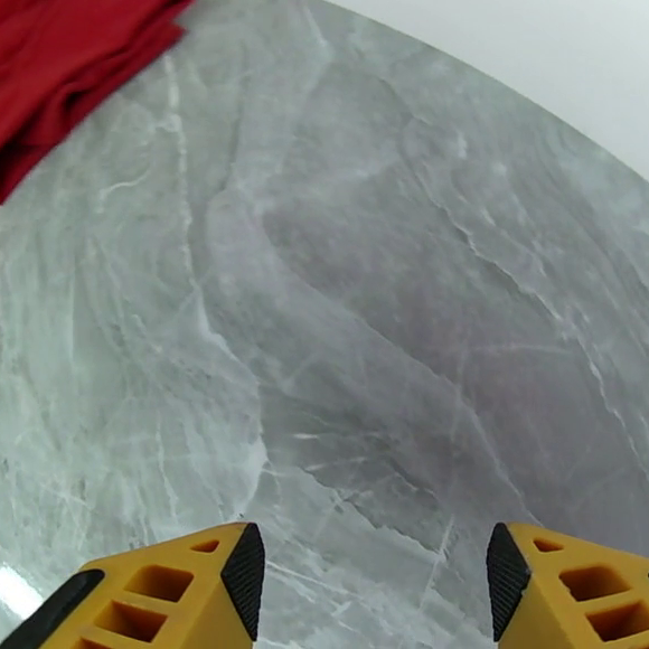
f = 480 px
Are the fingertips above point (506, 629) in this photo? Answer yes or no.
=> Yes.
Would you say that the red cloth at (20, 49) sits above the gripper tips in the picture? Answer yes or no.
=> Yes.
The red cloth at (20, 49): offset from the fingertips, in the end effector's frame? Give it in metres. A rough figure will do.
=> Move 0.30 metres to the left, 0.16 metres up and 0.26 metres forward.
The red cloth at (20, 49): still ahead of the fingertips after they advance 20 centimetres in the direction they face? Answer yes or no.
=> Yes
